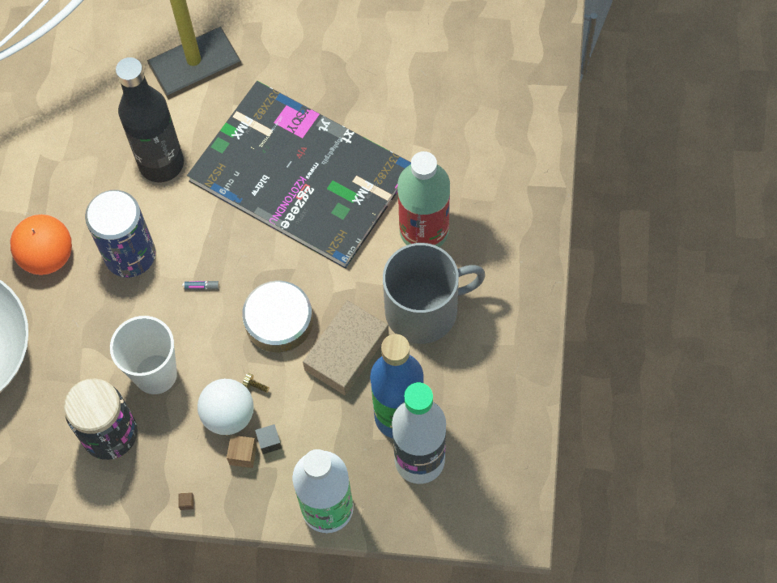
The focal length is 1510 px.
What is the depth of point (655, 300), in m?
2.653
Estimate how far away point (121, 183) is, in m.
1.956
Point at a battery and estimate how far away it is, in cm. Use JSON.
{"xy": [200, 285], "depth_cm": 188.6}
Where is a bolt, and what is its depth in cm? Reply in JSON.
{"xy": [253, 383], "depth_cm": 183.0}
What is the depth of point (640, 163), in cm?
275.8
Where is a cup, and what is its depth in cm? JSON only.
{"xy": [146, 353], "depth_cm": 184.7}
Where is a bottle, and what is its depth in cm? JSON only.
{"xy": [424, 202], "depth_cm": 178.7}
